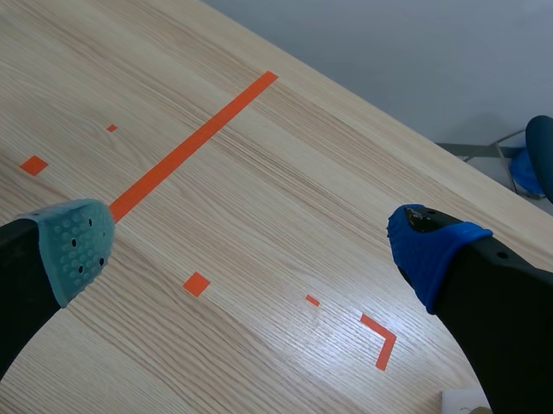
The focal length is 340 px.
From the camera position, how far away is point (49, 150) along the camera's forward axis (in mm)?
369

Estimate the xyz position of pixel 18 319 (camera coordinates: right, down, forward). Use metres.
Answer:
(-0.059, 0.026, 0.078)

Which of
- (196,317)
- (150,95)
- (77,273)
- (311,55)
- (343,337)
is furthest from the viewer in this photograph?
(311,55)

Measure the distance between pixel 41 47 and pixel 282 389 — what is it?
50.4cm

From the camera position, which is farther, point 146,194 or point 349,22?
point 349,22

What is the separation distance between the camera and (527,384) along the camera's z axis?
66 millimetres

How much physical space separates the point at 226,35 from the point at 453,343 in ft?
1.75

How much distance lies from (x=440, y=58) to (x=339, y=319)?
42.44 inches

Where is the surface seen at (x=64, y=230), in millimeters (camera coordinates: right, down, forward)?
(-55, 6, 88)

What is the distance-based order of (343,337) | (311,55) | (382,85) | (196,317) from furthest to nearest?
(382,85) > (311,55) > (343,337) > (196,317)

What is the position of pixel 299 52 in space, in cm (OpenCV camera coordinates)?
(7.0, -48.1, 104.3)

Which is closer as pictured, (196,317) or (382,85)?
(196,317)

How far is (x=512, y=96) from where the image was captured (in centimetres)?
127.5

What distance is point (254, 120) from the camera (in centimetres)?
46.1

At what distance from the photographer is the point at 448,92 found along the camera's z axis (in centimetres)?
124.6

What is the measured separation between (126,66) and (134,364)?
1.231 ft

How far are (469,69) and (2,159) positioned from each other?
1.32m

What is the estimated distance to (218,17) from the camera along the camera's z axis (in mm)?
555

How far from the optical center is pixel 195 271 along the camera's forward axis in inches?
13.47

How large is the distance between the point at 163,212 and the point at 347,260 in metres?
0.21

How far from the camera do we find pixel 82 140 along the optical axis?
1.264 ft

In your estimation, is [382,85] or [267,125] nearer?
[267,125]

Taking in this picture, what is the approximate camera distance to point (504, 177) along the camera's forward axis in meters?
1.69
